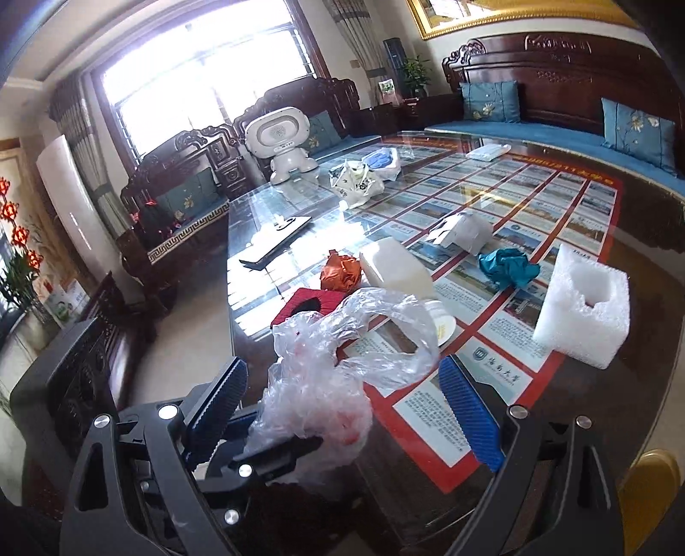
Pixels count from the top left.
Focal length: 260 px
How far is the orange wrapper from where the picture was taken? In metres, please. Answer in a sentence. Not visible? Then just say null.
By my estimate, the orange wrapper is 0.30 metres from the camera.
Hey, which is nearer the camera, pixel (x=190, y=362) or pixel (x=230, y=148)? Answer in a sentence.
Between pixel (x=190, y=362) and pixel (x=230, y=148), the one more in the foreground is pixel (x=190, y=362).
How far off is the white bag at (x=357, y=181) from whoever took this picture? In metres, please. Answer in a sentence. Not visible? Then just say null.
The white bag at (x=357, y=181) appears at a camera distance of 0.52 metres.
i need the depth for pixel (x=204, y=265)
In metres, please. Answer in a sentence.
The camera is separated from pixel (x=204, y=265) by 1.59 metres.
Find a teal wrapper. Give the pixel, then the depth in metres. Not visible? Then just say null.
(x=507, y=267), 0.22 metres
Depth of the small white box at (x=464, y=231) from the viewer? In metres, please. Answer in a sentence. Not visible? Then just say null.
The z-distance from the camera to the small white box at (x=464, y=231) is 0.30 metres.
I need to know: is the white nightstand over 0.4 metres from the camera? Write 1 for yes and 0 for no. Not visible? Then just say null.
null
